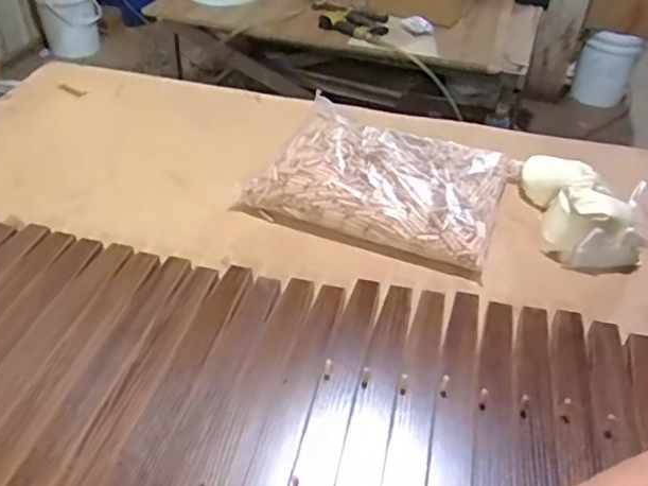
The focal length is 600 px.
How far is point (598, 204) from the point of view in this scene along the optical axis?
2.532 feet

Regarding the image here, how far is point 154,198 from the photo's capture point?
33.82 inches

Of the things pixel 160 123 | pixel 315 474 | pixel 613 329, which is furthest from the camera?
pixel 160 123

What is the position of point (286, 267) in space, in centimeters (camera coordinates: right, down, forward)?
(-4.7, 3.2, 76.2)

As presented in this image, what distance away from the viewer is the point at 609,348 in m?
0.650

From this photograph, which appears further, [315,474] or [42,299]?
[42,299]

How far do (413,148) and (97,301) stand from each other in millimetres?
497

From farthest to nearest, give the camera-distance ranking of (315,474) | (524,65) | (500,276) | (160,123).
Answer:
(524,65)
(160,123)
(500,276)
(315,474)

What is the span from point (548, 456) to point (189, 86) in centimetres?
84.8

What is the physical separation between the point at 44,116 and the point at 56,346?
55.5 centimetres

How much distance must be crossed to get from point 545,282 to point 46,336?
585mm

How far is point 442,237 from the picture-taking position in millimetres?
765

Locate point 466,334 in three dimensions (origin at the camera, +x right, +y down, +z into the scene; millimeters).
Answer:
(158, 102, 664)

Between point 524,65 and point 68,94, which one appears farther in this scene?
point 524,65

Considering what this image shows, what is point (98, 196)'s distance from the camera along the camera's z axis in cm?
84.8

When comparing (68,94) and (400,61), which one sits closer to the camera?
(68,94)

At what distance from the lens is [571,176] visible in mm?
854

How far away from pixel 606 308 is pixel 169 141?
0.699 m

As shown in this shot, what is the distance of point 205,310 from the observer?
675 millimetres

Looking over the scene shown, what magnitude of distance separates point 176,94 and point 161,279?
47.6 cm

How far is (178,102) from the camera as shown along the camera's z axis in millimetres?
1060

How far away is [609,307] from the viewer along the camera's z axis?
723 mm

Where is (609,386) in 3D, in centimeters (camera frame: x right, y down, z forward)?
(28.6, 14.4, 59.7)
